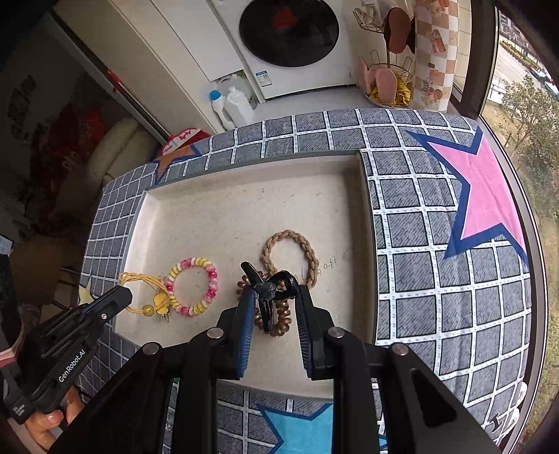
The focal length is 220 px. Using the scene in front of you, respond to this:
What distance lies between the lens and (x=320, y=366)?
6.5cm

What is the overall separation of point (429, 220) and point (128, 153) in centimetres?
130.6

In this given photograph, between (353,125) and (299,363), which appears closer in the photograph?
(299,363)

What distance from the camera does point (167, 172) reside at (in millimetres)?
316

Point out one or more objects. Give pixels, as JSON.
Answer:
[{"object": "brown spiral hair tie", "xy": [280, 314]}, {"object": "tan braided hair band", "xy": [290, 255]}]

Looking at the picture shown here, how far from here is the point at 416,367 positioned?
53 mm

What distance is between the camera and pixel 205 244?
9.13 inches

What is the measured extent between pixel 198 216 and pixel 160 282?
0.093 meters

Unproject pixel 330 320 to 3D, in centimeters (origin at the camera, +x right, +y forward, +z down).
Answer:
(2.5, 8.8, 3.6)

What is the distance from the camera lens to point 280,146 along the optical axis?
0.820 feet

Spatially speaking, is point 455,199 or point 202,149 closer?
point 455,199

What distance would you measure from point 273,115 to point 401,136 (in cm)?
111.5

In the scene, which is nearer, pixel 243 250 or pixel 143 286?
pixel 243 250

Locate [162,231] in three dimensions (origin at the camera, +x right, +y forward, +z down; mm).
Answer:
(-153, 268, -10)

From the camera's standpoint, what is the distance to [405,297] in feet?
0.495

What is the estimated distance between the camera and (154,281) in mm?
208

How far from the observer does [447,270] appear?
0.142 metres

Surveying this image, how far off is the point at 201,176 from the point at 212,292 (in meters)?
0.134
